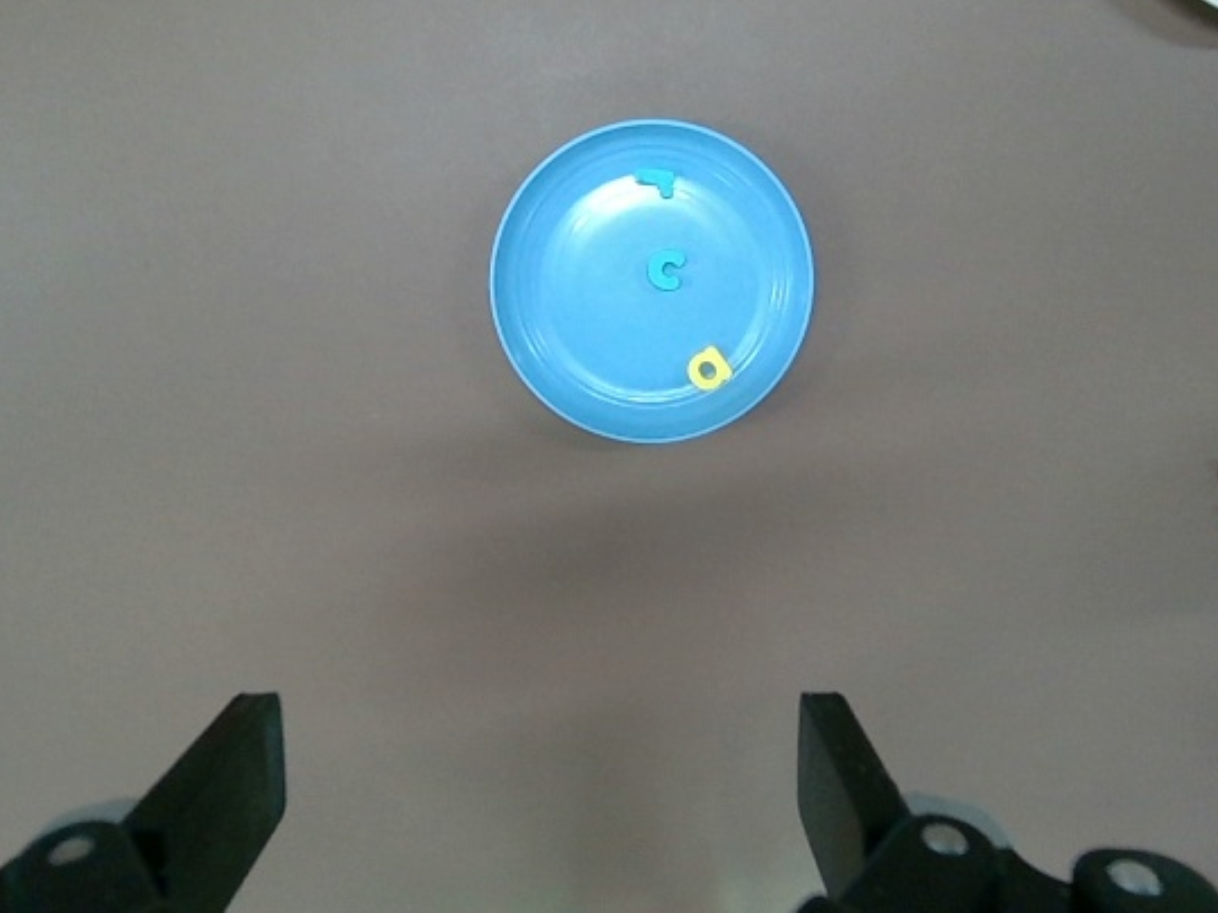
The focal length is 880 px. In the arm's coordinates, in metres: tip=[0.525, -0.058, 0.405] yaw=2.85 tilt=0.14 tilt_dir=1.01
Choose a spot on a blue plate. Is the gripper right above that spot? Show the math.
Blue plate: pixel (581, 315)
Spot straight below the gripper: (605, 338)
Error right in the image ≈ -0.014 m
Error up in the image ≈ 0.016 m
Image right, in the arm's axes = (cos(yaw), sin(yaw)) = (cos(2.85), sin(2.85)) = (-0.958, 0.287)
Image up, in the arm's axes = (-sin(yaw), cos(yaw)) = (-0.287, -0.958)
Move = error right × image right + error up × image up = -0.014 × (-0.958, 0.287) + 0.016 × (-0.287, -0.958) = (0.009, -0.019) m
Target = tip + move = (0.525, -0.058) + (0.009, -0.019) = (0.534, -0.077) m
Length of the move = √(0.009² + (-0.019)²) = 0.021 m
Lined up (within 0.02 m)? 0.021 ≥ 0.02, so no
